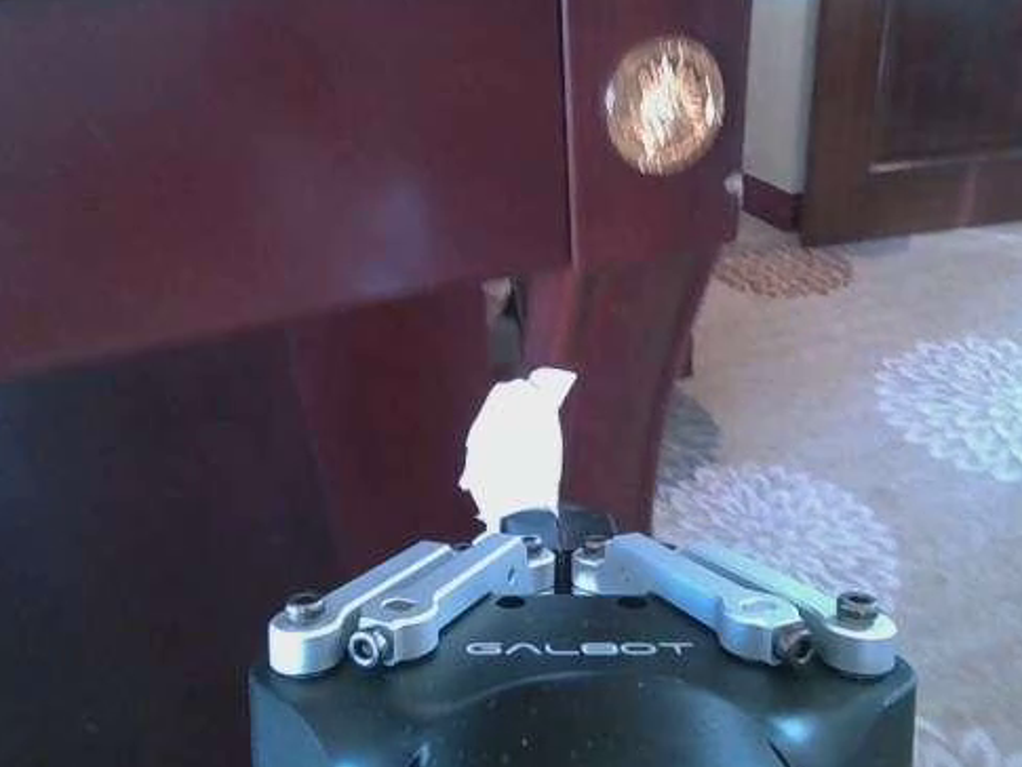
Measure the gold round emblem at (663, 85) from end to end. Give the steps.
True size ~ 4.6 cm
Edge pixels: (663, 36), (663, 173)
Size in pixels = 173 - 36 = 137 px
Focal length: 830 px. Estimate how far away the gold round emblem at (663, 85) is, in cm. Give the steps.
Distance = focal length * true size / size in pixels = 830 * 4.6 / 137 = 27.9 cm
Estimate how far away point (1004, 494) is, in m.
1.121
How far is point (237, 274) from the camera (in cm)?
25.8
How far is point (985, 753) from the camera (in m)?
0.804
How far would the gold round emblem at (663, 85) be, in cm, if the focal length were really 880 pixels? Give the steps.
Distance = focal length * true size / size in pixels = 880 * 4.6 / 137 = 29.5 cm
